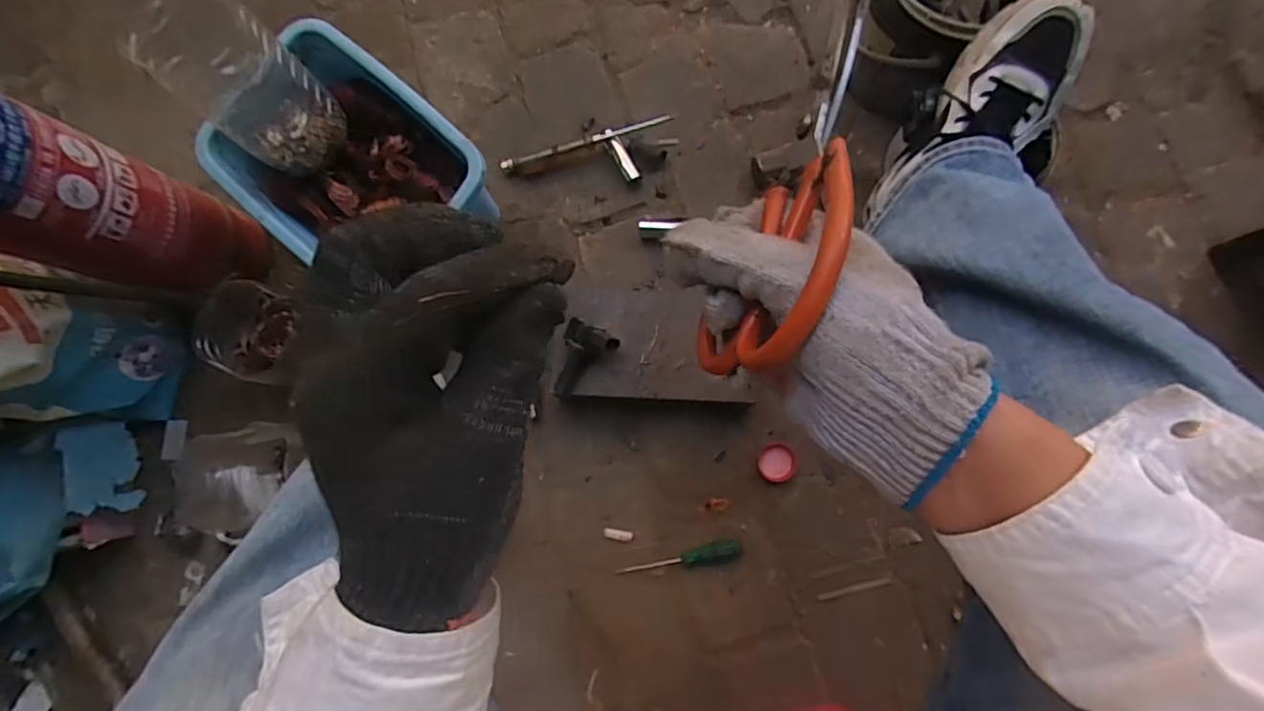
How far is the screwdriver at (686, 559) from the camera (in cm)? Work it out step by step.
Opposite edges: (617, 573), (741, 543)
True size parallel to the image plane ≈ 14.5 cm
Apparent size = √((741 - 617)² + (573 - 543)²) = 128 px
Focal length ≈ 610 px
Depth = focal length · true size / apparent size = 610 · 14.5 / 128 = 69.1 cm
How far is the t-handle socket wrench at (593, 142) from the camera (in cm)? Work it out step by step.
Opposite edges: (499, 163), (673, 118)
True size parallel to the image plane ≈ 21.4 cm
Apparent size = √((673 - 499)² + (163 - 118)²) = 180 px
Depth = focal length · true size / apparent size = 610 · 21.4 / 180 = 72.5 cm
